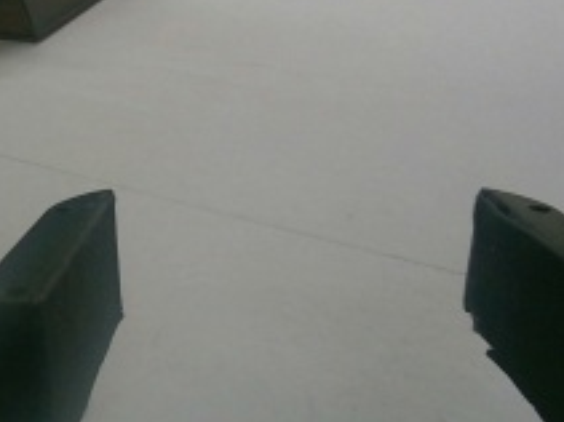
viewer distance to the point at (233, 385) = 6.3 inches
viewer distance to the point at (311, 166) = 9.2 inches
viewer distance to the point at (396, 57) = 11.6 inches
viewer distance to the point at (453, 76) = 10.9 inches
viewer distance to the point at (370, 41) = 12.2 inches
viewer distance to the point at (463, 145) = 9.3 inches
